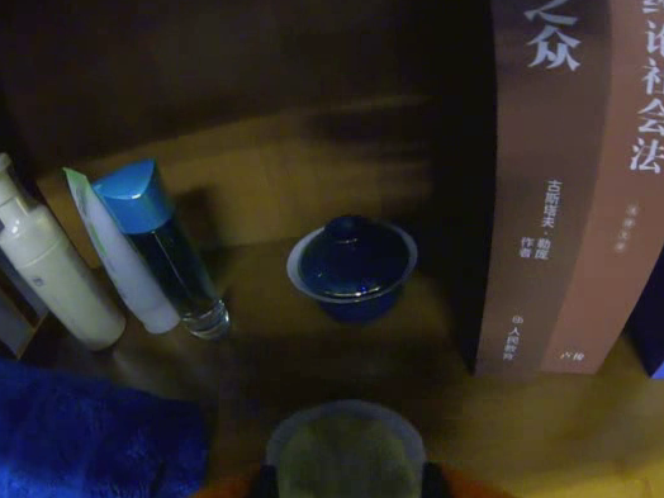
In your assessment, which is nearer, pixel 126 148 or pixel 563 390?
pixel 563 390

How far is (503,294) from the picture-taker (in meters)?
0.161

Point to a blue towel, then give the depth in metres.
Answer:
[51,454], 0.135 metres

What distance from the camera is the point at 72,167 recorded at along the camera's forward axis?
0.310m

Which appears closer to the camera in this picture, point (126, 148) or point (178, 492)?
point (178, 492)

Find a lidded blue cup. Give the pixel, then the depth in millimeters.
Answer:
(352, 265), 224 millimeters

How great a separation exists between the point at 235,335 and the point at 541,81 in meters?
0.241

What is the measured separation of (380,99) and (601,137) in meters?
0.178

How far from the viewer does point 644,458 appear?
5.39 inches

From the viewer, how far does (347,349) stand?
239 millimetres

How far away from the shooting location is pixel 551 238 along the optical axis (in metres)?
0.138

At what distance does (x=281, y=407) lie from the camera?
0.212m

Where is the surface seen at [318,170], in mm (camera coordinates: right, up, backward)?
(-10, 67, -303)

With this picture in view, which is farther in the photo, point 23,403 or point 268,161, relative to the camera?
point 268,161

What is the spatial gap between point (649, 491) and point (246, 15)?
388 millimetres

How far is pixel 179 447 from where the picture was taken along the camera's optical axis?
0.166 metres

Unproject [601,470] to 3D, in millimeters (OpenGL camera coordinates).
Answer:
(131, -117, -140)

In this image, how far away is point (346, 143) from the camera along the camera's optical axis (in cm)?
28.7

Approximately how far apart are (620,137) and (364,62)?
7.28 inches
